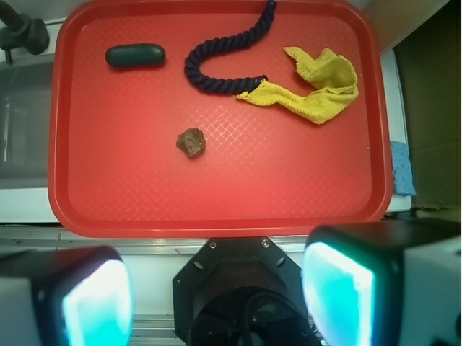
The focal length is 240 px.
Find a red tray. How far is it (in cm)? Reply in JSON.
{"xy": [217, 209], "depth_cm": 28.3}
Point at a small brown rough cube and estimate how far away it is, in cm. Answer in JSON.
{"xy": [191, 141], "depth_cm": 26.0}
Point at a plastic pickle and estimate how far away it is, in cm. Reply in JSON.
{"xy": [135, 55], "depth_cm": 27.7}
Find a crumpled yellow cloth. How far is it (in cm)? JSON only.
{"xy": [317, 107], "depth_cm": 27.3}
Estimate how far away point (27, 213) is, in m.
0.283
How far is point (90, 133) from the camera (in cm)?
28.8
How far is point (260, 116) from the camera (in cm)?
29.2
